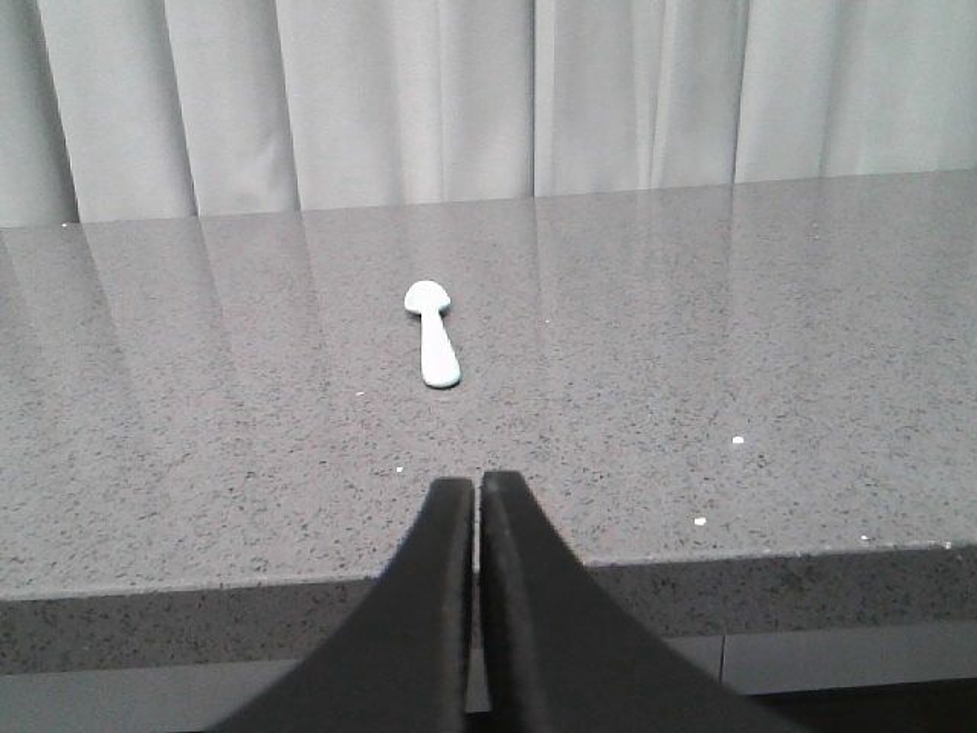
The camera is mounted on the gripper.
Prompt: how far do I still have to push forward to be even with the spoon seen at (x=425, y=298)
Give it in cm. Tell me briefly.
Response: 40.8 centimetres along the approach axis.

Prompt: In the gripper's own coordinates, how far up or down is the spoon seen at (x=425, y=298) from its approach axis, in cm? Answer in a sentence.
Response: Move the gripper 10.1 centimetres down.

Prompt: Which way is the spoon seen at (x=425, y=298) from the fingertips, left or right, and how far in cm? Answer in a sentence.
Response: My estimate is 2.6 centimetres left.

